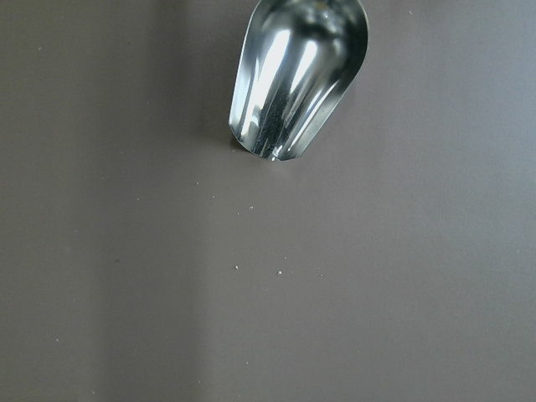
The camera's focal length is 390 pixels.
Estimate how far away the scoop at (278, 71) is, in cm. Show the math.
True span ≈ 9.2 cm
Edges: (238, 63), (348, 87)
Apparent span = √((348 − 238)² + (87 − 63)²) = 113 px
Distance = focal length × true span / apparent span = 390 × 9.2 / 113 = 31.8 cm
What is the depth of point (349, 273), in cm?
35.2
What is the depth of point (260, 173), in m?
0.35
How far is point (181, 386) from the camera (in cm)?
35.0
